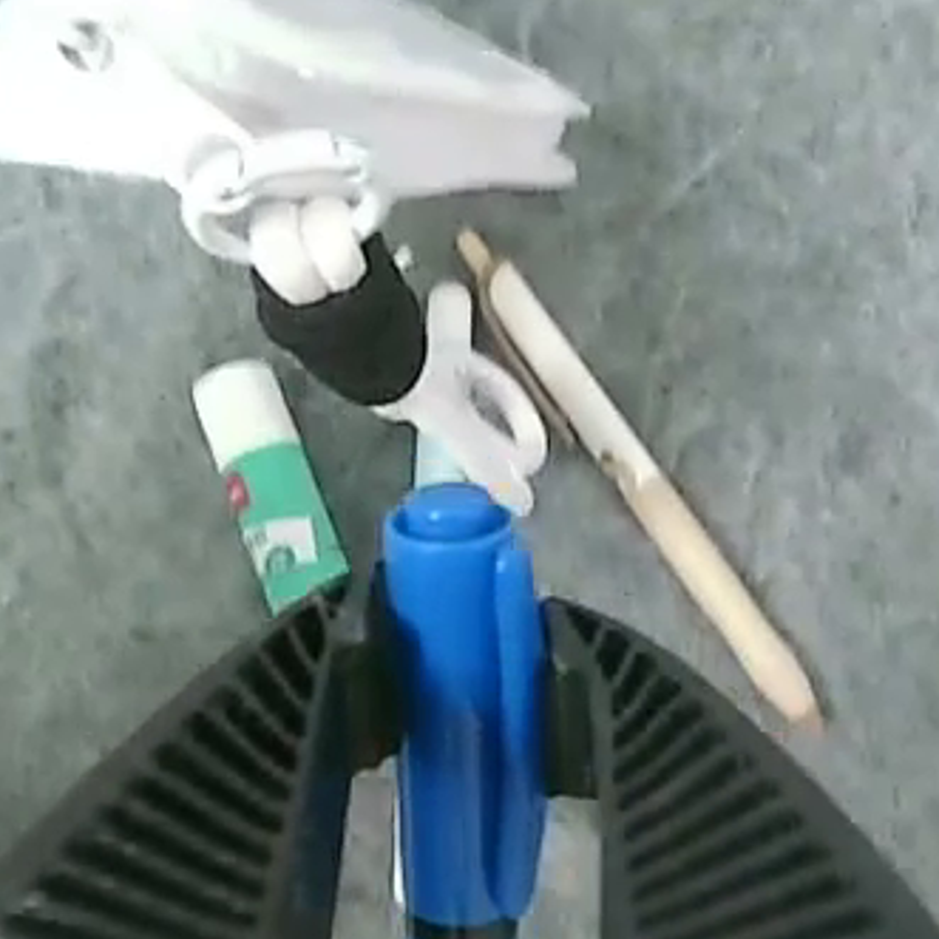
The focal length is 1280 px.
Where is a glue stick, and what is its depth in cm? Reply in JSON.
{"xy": [279, 506], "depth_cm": 29.8}
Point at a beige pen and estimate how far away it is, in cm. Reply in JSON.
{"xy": [580, 398], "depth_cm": 30.8}
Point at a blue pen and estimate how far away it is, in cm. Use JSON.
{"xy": [455, 563], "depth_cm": 11.7}
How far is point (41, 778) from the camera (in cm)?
29.5
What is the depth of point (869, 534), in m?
0.308
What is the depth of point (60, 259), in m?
0.339
